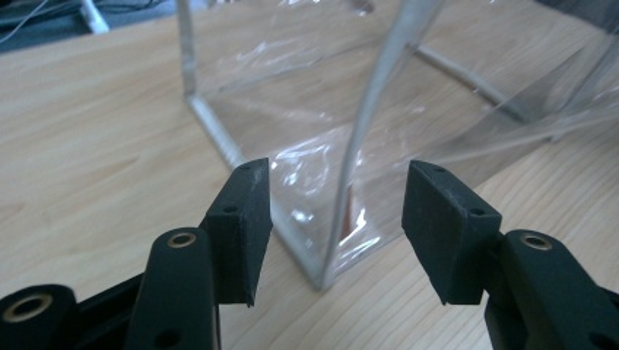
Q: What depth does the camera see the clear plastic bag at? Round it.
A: 29cm
